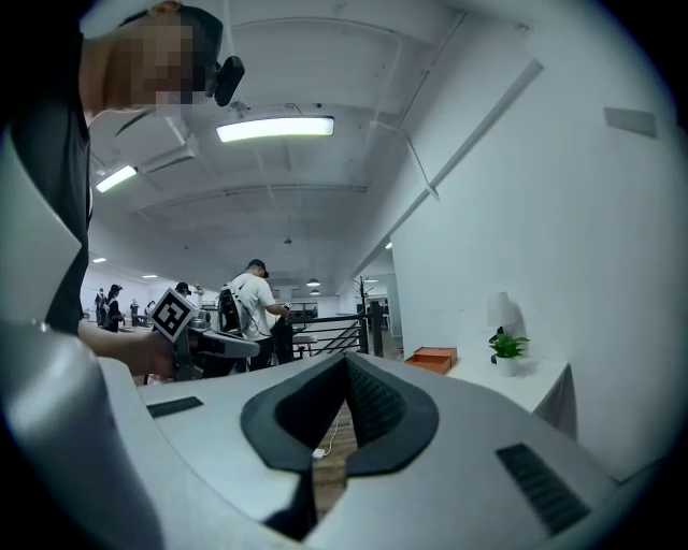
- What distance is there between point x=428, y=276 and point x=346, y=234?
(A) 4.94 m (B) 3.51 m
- (B) 3.51 m
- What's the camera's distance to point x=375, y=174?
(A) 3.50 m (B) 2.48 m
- (B) 2.48 m
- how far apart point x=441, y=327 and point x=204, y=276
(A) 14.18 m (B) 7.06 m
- (B) 7.06 m
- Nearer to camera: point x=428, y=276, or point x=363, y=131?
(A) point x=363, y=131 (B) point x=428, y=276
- (B) point x=428, y=276
